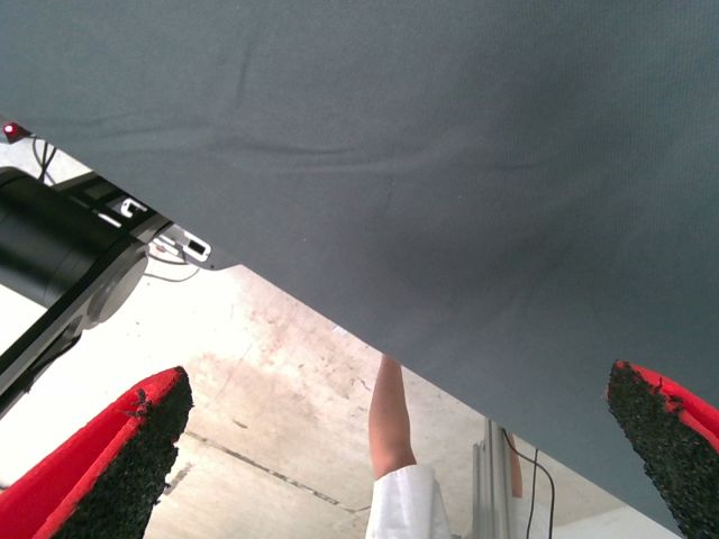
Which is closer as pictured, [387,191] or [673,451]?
[673,451]

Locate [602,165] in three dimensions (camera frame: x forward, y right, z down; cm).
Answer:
(16.8, 9.4, -4.4)

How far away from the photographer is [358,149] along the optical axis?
7.19 inches

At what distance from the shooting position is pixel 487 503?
92.9 centimetres

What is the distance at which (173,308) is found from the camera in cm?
163.9

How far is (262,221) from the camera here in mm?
214

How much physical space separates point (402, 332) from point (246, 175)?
0.117m

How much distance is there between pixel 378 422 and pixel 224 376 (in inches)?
39.17

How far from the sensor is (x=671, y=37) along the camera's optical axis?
14.0 centimetres

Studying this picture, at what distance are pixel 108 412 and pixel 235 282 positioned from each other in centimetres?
147.0

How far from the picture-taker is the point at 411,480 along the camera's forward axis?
2.928ft

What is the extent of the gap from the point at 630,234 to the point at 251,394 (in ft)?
6.307

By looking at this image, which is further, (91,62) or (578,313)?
(578,313)

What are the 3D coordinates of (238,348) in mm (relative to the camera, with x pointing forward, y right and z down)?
(1729, -495, 283)

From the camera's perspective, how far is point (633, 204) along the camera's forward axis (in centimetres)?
17.6

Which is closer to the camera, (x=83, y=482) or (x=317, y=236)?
(x=83, y=482)

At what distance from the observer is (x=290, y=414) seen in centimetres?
197.1

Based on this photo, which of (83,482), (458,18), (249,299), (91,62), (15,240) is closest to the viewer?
(83,482)

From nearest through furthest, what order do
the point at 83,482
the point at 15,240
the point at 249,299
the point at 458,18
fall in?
the point at 83,482
the point at 458,18
the point at 15,240
the point at 249,299

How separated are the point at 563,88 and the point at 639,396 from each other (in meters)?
0.115

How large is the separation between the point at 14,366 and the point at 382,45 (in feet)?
1.399

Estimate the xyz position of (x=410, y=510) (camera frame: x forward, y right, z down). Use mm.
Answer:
(852, 95, 461)

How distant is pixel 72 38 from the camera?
6.81 inches
